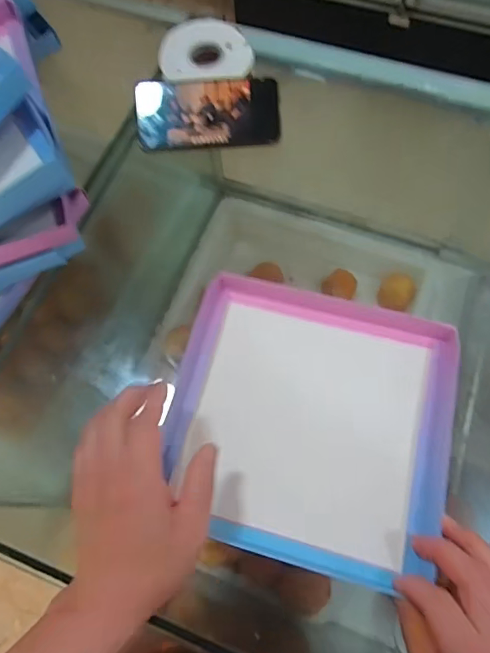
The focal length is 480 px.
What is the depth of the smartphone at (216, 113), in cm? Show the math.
Edges: (136, 116), (279, 110)
Real size across the line of sight ≈ 16.1 cm
Apparent size = √((279 − 136)² + (116 − 110)²) = 143 px
Distance from the camera = focal length × real size ÷ apparent size = 480 × 16.1 ÷ 143 = 54.0 cm
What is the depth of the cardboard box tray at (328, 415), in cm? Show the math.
Edges: (167, 412), (448, 480)
Real size across the line of sight ≈ 25.1 cm
Apparent size = √((448 − 167)² + (480 − 412)²) = 289 px
Distance from the camera = focal length × real size ÷ apparent size = 480 × 25.1 ÷ 289 = 41.7 cm
